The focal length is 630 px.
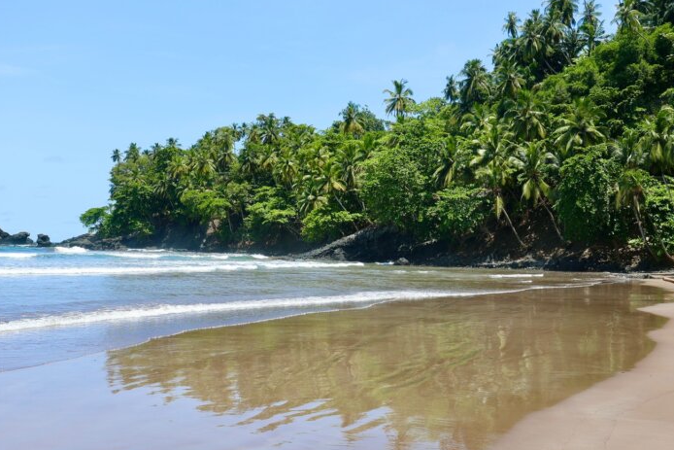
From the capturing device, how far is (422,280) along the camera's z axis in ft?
87.7

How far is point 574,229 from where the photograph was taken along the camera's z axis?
39336 millimetres

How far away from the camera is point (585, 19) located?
7108 centimetres

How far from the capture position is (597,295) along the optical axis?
17470 mm

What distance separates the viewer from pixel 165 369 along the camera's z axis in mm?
7495

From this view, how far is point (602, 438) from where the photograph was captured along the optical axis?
4214 millimetres

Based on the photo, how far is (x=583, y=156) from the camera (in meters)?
37.9

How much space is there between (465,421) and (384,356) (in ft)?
10.3

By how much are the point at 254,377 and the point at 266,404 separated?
124 cm

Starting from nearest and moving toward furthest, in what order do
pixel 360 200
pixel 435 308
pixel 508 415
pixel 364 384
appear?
pixel 508 415 → pixel 364 384 → pixel 435 308 → pixel 360 200

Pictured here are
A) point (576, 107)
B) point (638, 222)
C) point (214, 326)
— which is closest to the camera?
point (214, 326)

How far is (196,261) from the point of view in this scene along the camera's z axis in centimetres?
4679

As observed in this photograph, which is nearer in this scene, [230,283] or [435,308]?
[435,308]

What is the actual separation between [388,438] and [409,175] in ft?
158

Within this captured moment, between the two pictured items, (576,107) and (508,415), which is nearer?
(508,415)

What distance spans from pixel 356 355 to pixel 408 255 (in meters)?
47.6

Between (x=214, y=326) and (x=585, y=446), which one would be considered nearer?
(x=585, y=446)

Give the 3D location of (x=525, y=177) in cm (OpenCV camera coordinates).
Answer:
(1391, -350, 4493)

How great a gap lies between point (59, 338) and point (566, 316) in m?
9.08

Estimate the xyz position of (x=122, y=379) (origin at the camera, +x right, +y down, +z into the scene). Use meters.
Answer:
(-2.28, 1.65, 6.97)

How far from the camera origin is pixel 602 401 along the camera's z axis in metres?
5.26

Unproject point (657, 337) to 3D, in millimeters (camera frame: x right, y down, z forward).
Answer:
(4694, 1656, 8824)

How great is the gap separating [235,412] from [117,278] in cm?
2118
